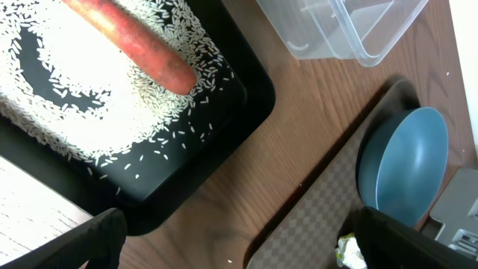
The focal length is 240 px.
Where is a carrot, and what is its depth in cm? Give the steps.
Location: (151, 54)
Edge pixels: (122, 50), (144, 25)
Apparent span = sqrt((144 - 122)^2 + (50 - 25)^2) = 33 px
Physical span ≈ 2.6 cm
Distance = focal length * physical span / apparent span = 240 * 2.6 / 33 = 18.9 cm
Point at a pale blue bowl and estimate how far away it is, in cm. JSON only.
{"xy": [402, 168], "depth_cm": 43.0}
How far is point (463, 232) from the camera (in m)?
0.48
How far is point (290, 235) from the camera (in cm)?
33.1
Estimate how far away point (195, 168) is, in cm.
23.5
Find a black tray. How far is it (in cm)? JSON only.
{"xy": [148, 200], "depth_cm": 23.1}
